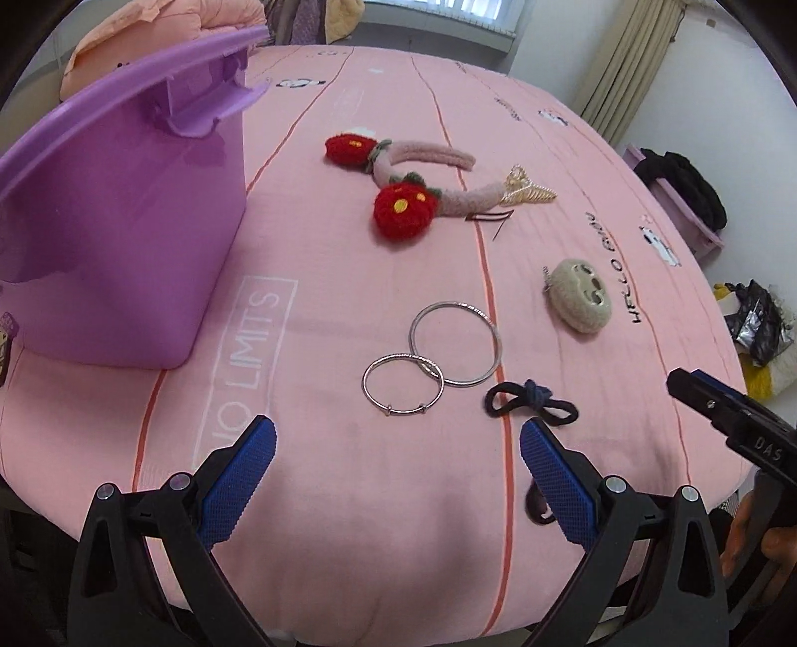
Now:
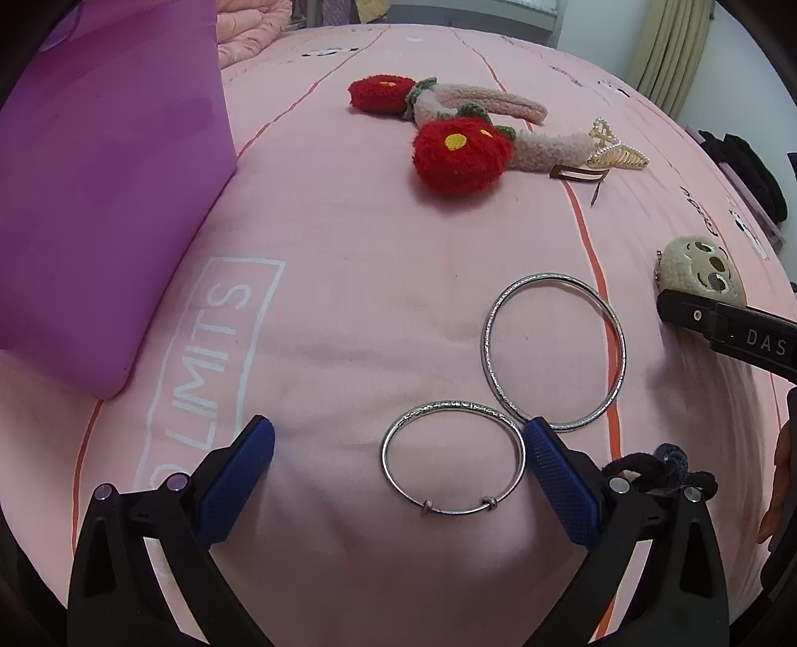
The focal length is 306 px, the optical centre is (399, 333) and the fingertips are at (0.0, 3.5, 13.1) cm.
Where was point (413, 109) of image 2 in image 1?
[372, 166]
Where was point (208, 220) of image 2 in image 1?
[235, 247]
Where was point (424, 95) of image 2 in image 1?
[381, 156]
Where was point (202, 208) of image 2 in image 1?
[229, 238]
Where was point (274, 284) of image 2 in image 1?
[293, 293]
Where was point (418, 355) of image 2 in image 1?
[378, 337]
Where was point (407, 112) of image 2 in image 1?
[368, 167]
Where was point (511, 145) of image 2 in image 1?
[438, 202]
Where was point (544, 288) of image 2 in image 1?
[450, 304]
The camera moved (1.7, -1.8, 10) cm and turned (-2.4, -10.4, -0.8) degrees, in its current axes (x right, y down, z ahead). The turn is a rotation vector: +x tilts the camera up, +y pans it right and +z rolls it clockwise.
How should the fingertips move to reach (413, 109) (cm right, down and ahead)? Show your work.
In image 1: (372, 166)
Lens distortion: too large to triangulate
Depth ≈ 20.3 cm
Right of the camera ≈ 1.1 cm
Down from the camera ≈ -18.5 cm
From the fingertips = (right, down, depth) − fingertips = (1.1, -18.5, 20.3) − (0.0, 3.5, 13.1) = (1.1, -22.0, 7.2) cm
Is that point where the fingertips would close? no
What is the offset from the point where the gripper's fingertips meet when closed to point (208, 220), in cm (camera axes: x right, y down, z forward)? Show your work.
In image 1: (235, 247)
Lens distortion: large, but it has little effect on this depth
With the camera's turn undone = (235, 247) rotated by (2.4, 10.4, 0.8) degrees = (301, 238)
Disparity in x = 301 − 208 = 93 px
Pixels from centre = 301 − 399 = -98 px
Depth = (focal length × move right − pixels from centre × move ahead) ÷ disparity = (306 × 1.7 − (-98) × 10) ÷ 93 = (520.2 − (-980)) ÷ 93 = 1500.2 ÷ 93 = 16.1 cm
Right of the camera ≈ -12.4 cm
Down from the camera ≈ -7.3 cm
From the fingertips = (right, down, depth) − fingertips = (-12.4, -7.3, 16.1) − (0.0, 3.5, 13.1) = (-12.4, -10.8, 3.0) cm
Is that point where the fingertips would close? no
